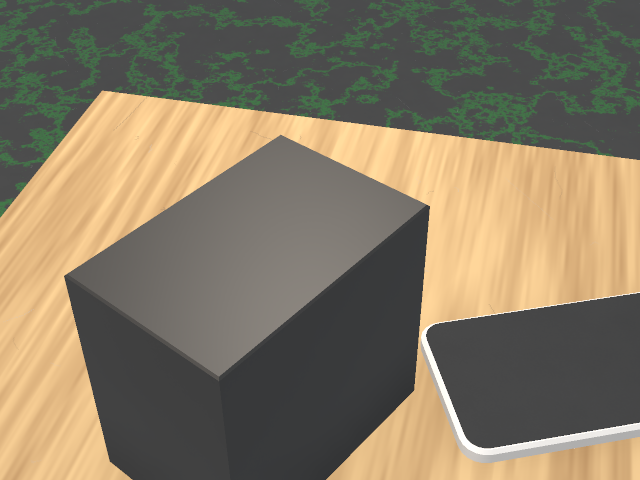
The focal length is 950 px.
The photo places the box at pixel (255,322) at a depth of 29cm.
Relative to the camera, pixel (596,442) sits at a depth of 37cm.
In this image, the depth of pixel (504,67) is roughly 197cm.
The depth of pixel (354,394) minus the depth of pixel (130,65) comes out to -164cm.
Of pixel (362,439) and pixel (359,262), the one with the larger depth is pixel (362,439).
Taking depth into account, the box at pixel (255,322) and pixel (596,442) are 16cm apart.
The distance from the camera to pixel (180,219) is 33cm.
